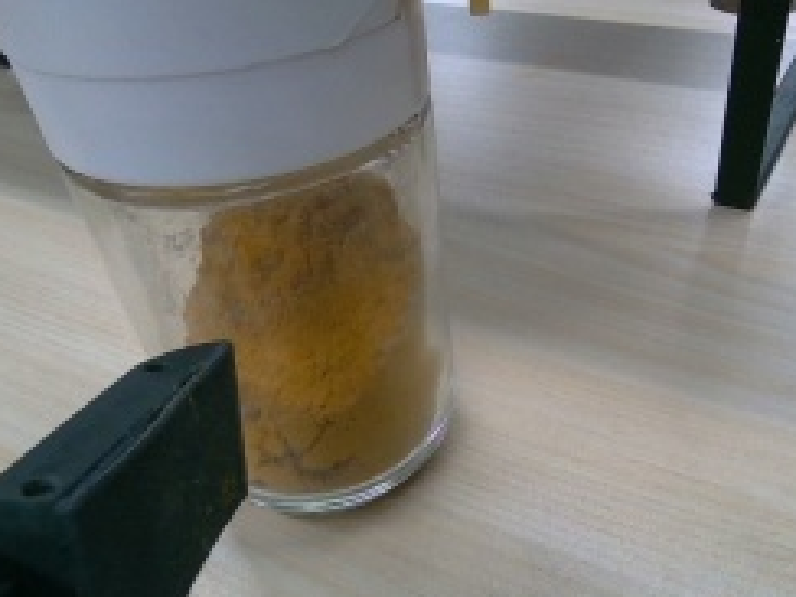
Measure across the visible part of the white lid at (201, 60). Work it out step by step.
Real size ≈ 5.2 cm
Opposite edges: (11, 60), (422, 60)
Size in pixels = 422 - 11 = 411 px
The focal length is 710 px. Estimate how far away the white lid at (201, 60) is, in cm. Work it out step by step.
Depth = focal length * real size / size in pixels = 710 * 5.2 / 411 = 9.0 cm
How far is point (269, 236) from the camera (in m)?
0.098
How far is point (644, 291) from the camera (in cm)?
19.1
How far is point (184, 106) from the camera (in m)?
0.085
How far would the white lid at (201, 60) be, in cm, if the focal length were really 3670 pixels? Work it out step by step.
Depth = focal length * real size / size in pixels = 3670 * 5.2 / 411 = 46.4 cm
